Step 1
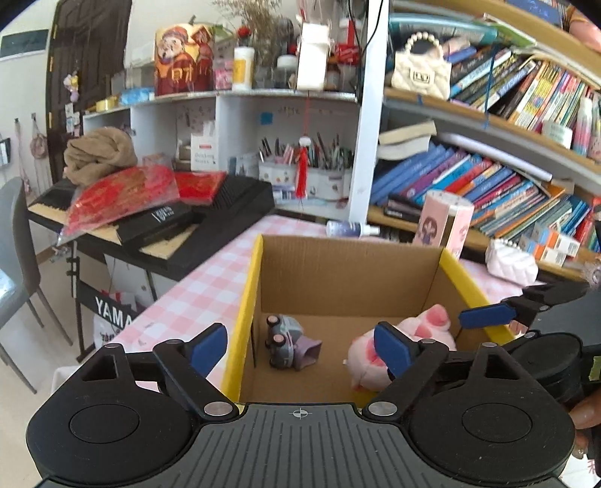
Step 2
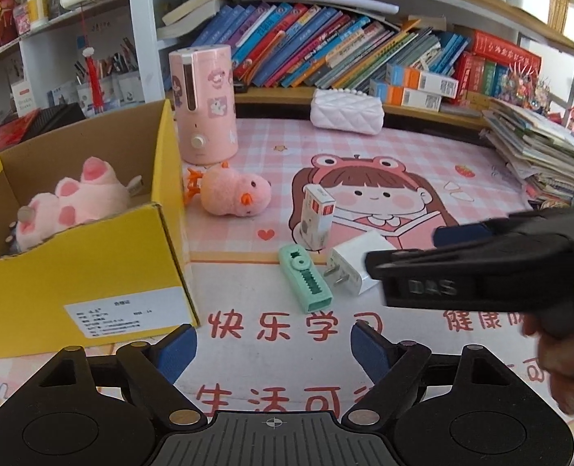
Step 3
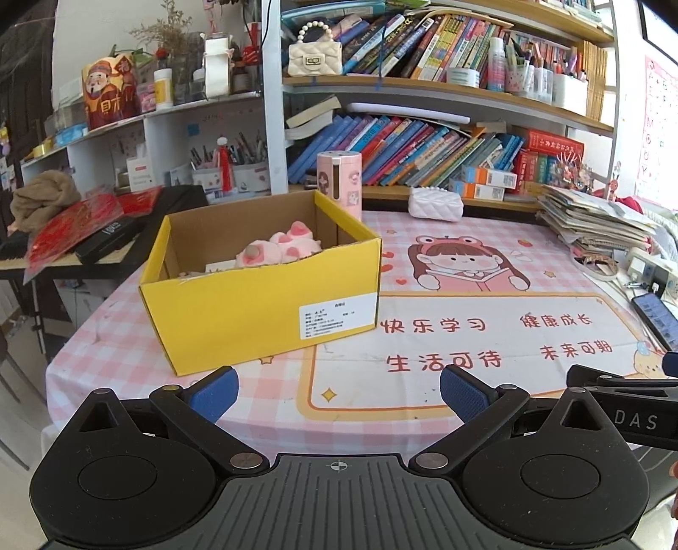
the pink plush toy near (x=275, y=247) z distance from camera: 34 cm
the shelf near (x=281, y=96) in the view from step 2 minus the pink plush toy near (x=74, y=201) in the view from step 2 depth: 37 cm
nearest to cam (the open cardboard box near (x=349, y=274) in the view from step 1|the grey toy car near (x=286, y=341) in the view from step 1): the grey toy car
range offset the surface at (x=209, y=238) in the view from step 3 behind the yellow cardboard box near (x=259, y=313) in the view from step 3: 15 cm
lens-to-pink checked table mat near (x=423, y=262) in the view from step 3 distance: 52 cm
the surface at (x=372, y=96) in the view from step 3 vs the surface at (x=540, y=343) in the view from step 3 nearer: the surface at (x=540, y=343) in the view from step 3
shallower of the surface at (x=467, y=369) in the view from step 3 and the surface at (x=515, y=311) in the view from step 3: the surface at (x=467, y=369) in the view from step 3
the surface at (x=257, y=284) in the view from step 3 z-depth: 28 cm
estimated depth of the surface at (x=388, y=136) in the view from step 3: 72 cm
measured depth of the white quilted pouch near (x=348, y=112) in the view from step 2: 46 cm
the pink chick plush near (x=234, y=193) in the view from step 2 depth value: 30 cm
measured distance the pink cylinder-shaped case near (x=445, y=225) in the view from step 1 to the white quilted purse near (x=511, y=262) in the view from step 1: 25 cm
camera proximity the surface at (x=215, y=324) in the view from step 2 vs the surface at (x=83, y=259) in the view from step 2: the surface at (x=83, y=259) in the view from step 2
